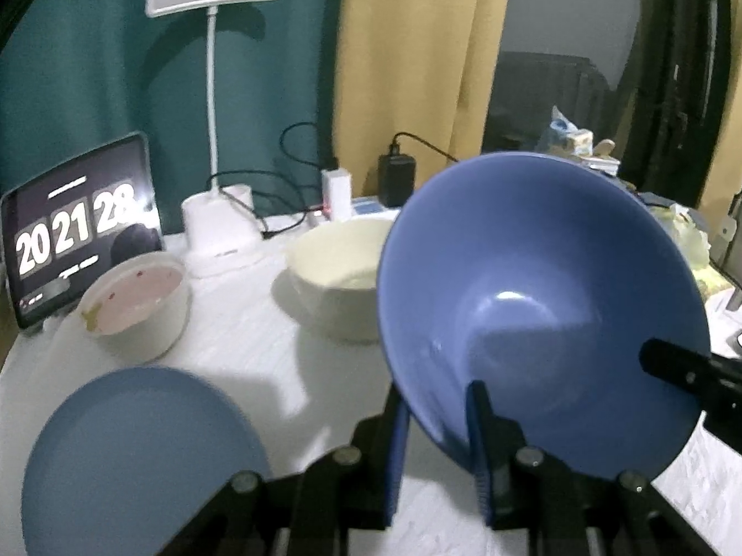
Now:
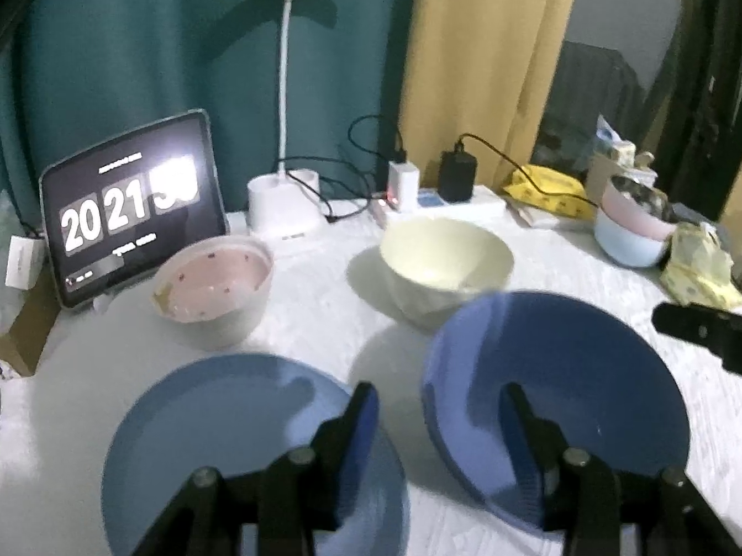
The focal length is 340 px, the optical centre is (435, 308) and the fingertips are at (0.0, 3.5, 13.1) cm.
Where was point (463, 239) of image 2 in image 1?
[379, 239]
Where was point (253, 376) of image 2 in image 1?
[151, 389]
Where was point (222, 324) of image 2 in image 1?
[133, 339]
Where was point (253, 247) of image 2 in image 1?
[175, 263]
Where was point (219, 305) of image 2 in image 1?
[134, 320]
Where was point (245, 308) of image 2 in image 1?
[149, 321]
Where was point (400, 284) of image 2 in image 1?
[306, 290]
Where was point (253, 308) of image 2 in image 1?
[160, 322]
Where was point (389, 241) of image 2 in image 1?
[300, 247]
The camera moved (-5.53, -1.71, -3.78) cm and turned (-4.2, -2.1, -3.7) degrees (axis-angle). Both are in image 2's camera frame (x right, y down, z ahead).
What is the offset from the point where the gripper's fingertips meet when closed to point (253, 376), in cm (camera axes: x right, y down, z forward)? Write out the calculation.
In image 1: (151, 389)
Lens distortion: too large to triangulate
Estimated depth ≈ 21.0 cm
Right of the camera ≈ -12.7 cm
Down from the camera ≈ 4.8 cm
From the fingertips = (right, down, depth) - fingertips = (-12.7, 4.8, 21.0) - (0.0, 3.5, 13.1) = (-12.7, 1.3, 7.9) cm
Between the fingers? no
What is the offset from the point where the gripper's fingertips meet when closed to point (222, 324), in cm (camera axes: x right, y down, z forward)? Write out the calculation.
In image 1: (133, 339)
Lens distortion: too large to triangulate
Estimated depth ≈ 22.1 cm
Right of the camera ≈ -16.1 cm
Down from the camera ≈ 1.3 cm
From the fingertips = (right, down, depth) - fingertips = (-16.1, 1.3, 22.1) - (0.0, 3.5, 13.1) = (-16.1, -2.2, 9.0) cm
Between the fingers? no
